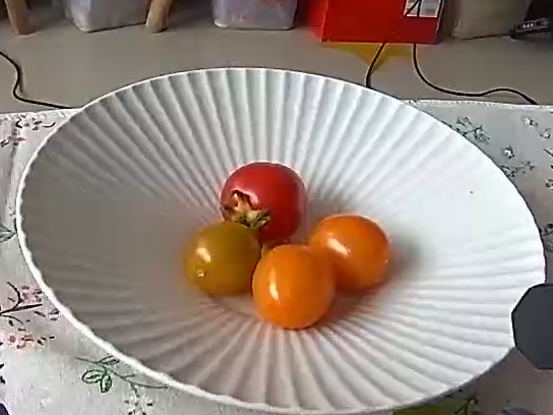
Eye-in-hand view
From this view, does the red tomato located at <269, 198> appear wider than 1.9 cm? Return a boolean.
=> true
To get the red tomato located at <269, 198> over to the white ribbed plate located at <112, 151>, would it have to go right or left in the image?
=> left
